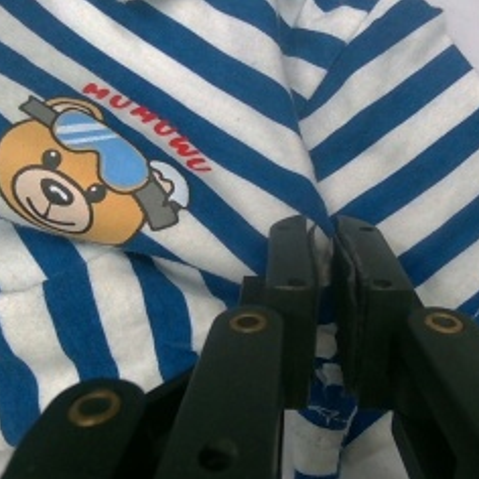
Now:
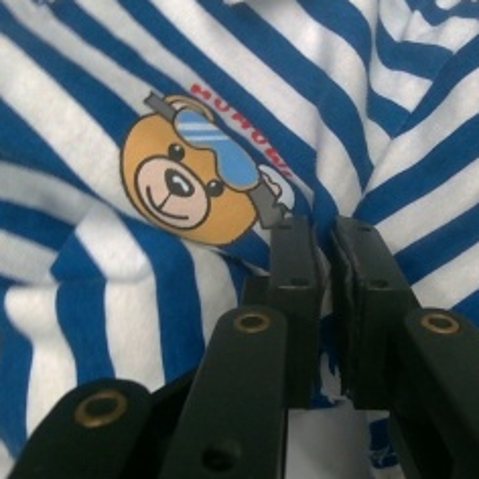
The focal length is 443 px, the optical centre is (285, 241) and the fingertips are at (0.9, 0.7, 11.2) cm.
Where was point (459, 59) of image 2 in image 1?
[351, 51]
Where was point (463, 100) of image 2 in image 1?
[357, 92]
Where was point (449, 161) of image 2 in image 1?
[344, 148]
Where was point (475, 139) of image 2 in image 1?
[368, 128]
